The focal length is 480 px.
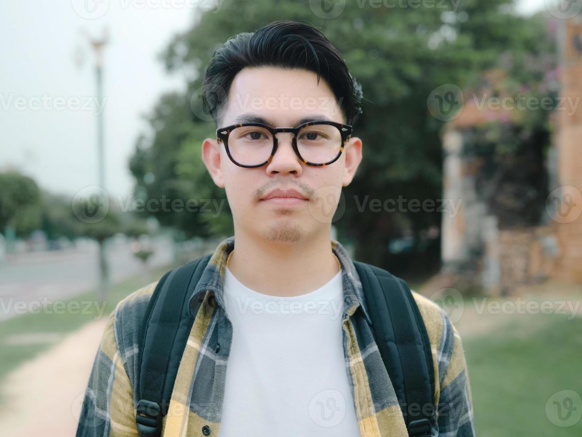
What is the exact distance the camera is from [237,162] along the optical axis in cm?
181

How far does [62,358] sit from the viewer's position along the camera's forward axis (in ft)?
25.5

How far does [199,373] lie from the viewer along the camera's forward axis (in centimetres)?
164

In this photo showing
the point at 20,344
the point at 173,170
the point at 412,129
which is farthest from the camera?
the point at 173,170

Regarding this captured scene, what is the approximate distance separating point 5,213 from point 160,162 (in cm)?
1589

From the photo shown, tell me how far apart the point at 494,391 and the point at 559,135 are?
5158 millimetres

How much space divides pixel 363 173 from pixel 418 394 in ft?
39.7

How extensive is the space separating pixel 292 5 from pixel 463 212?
5774 mm

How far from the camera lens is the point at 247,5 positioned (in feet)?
34.5

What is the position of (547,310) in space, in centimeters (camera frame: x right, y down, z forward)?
(405, 145, 757)

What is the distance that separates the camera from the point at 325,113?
187 centimetres

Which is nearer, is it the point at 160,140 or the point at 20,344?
the point at 20,344

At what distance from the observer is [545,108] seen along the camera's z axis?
8.93 meters

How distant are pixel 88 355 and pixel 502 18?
12.8 m

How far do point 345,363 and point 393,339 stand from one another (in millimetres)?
192

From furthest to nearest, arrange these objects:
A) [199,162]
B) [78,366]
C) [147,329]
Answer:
1. [199,162]
2. [78,366]
3. [147,329]

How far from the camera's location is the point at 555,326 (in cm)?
689

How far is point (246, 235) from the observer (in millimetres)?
1868

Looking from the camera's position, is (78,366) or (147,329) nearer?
(147,329)

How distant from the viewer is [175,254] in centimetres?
3119

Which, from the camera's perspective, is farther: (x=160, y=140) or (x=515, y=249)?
(x=160, y=140)

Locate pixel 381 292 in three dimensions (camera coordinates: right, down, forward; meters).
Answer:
(0.35, 0.29, 1.86)

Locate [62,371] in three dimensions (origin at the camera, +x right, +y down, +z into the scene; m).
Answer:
(-3.36, 2.24, 7.17)
